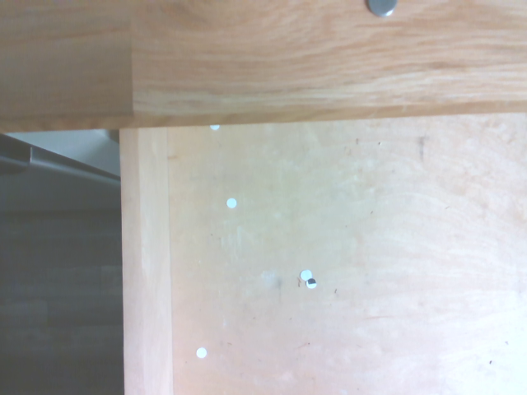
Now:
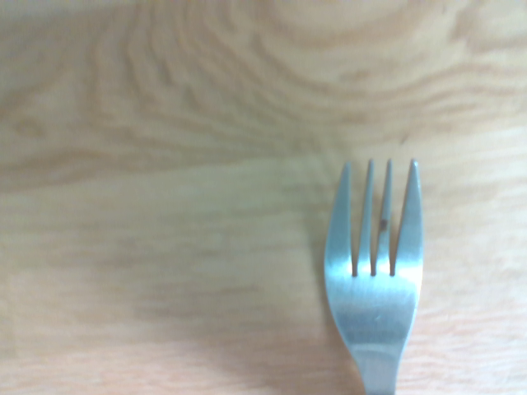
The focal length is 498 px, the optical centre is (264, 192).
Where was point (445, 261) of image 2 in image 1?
out of view
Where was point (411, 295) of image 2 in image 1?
out of view
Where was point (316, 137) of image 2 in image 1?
out of view
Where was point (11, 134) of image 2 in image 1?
out of view
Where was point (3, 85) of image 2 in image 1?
out of view
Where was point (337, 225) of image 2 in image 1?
out of view
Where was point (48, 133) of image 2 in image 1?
out of view
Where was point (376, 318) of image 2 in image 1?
out of view
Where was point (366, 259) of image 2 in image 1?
out of view
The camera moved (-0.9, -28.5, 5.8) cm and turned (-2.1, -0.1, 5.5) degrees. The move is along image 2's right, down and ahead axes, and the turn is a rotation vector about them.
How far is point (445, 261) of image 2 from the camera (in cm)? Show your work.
Same point in image 1: out of view, so can't triangulate
Depth by eye: about 15.4 cm
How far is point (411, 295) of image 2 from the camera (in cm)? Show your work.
Same point in image 1: out of view, so can't triangulate
Depth by eye: about 14.5 cm
